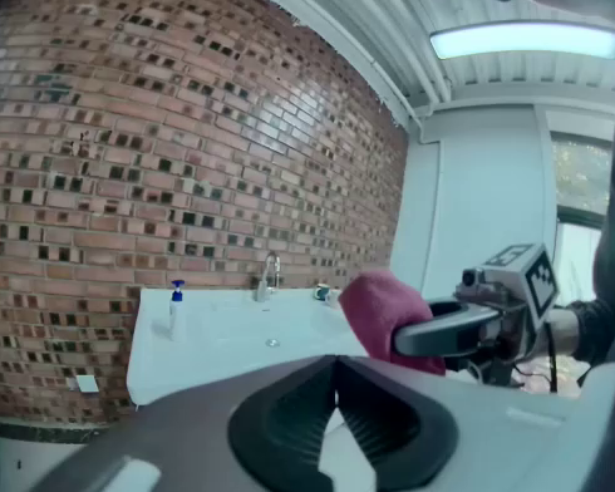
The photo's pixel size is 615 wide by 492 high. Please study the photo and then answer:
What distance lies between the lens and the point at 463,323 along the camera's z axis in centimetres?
11.8

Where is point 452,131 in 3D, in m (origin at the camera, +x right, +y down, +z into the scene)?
(1.440, -1.238, 1.487)

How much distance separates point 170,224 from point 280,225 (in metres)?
0.51

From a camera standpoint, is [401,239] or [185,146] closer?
[185,146]

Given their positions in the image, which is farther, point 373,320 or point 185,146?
point 185,146

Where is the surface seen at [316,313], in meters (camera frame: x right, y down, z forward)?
(0.045, 0.348, 0.943)

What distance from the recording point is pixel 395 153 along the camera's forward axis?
5.521 ft

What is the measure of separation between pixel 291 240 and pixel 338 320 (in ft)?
1.63

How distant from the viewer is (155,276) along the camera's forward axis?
0.65 m

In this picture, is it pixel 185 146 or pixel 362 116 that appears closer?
pixel 185 146

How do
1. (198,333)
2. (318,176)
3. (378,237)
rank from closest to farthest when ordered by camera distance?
(198,333)
(318,176)
(378,237)

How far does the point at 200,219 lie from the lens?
745mm

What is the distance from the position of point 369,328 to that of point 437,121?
2.46 meters

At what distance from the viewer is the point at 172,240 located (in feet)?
2.25

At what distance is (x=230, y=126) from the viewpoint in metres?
0.77

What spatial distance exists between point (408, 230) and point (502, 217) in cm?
87.2

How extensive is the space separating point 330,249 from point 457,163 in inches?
59.76

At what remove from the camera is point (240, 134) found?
2.627 ft

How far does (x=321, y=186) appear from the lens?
1.14 meters

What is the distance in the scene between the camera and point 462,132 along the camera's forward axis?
1409 millimetres

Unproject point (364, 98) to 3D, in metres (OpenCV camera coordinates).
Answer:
(0.423, -1.206, 1.301)

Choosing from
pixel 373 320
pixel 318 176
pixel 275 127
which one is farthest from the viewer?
pixel 318 176

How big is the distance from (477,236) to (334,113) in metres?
1.48
